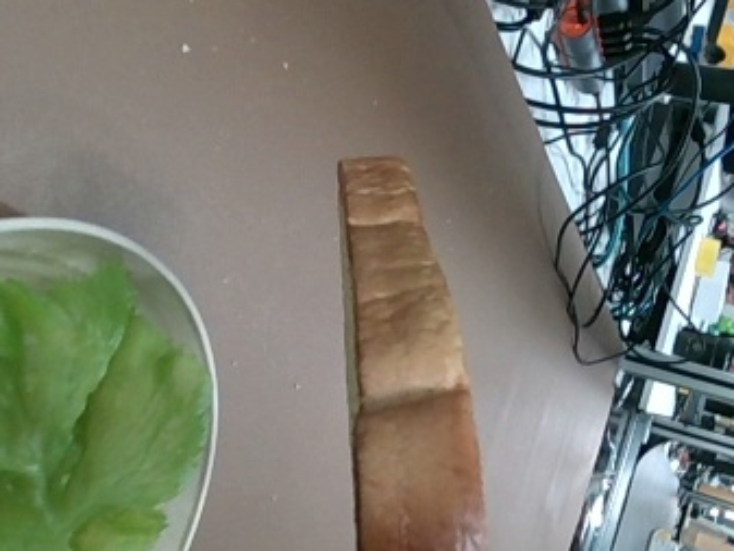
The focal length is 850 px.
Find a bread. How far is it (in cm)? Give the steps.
Location: (419, 493)
Endpoints: (353, 433), (473, 427)
Apparent span = √((473 - 353)² + (433 - 427)²) = 120 px
Physical span ≈ 1.8 cm
Depth = focal length · physical span / apparent span = 850 · 1.8 / 120 = 12.8 cm
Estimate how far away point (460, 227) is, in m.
0.622
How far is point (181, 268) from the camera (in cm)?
34.5
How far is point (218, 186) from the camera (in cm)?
35.5
